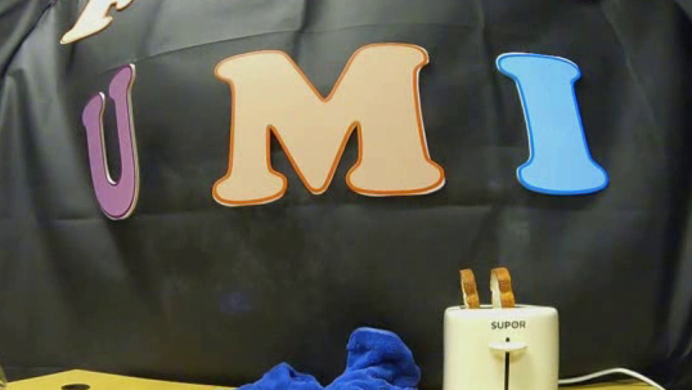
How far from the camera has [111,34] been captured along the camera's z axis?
0.834 metres

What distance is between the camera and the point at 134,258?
0.701m

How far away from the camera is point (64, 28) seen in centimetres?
83.6

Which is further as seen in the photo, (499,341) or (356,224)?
(356,224)

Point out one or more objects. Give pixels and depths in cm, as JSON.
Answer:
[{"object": "white toaster", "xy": [500, 373], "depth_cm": 37.4}]

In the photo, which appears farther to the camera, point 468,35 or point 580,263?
point 468,35

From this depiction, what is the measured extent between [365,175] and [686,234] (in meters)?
0.593

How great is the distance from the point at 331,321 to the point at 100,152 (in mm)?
589

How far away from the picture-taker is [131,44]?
81.7cm

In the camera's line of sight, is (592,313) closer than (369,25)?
Yes

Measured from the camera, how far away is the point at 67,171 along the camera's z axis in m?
0.719

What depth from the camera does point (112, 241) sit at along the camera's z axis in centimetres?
69.3

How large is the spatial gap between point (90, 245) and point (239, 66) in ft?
1.559

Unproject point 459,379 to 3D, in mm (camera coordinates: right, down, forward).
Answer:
(128, 223, 397)

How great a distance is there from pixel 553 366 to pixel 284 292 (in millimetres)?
446

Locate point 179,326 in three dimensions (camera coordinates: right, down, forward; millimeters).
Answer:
(-310, 260, 679)

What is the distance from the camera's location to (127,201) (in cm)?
70.7

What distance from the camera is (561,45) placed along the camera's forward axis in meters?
0.720
